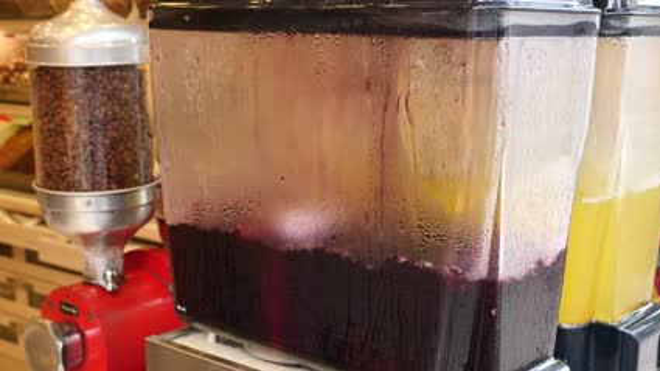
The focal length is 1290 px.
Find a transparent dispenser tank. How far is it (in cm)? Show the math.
Pixel: (625, 174)
Edges: (597, 320), (659, 16)
Size in the image = sqrt((659 - 597)^2 + (320 - 16)^2) = 310 px
Physical size: about 30.2 cm
Distance = focal length * physical size / size in the image = 1290 * 30.2 / 310 = 125.7 cm
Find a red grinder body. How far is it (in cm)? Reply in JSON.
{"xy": [112, 325], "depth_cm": 143.9}
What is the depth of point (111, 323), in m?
1.438
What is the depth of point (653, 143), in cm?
128.8
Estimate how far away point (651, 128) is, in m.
1.283
